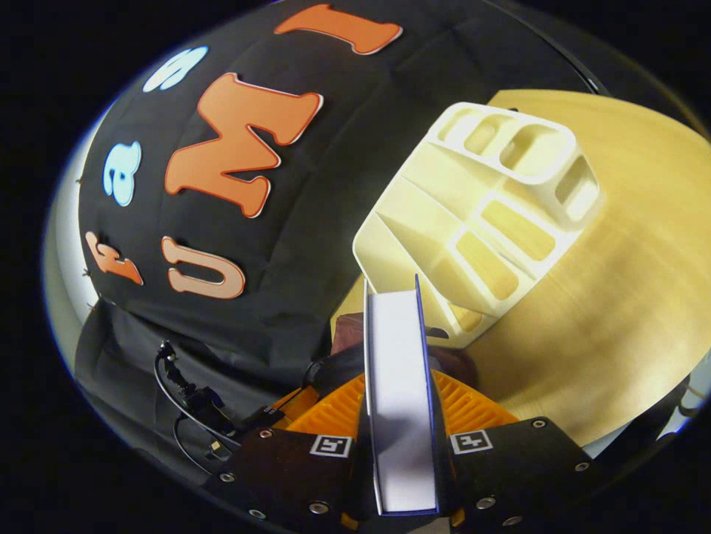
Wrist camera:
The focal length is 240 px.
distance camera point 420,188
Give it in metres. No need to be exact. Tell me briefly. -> 0.38 metres.
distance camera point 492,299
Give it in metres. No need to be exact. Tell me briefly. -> 0.32 metres.
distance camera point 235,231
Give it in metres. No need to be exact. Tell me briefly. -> 0.59 metres.
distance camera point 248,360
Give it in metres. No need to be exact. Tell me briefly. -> 0.86 metres.
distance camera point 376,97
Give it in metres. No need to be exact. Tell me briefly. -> 0.42 metres.
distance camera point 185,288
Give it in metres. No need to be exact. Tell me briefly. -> 0.72 metres.
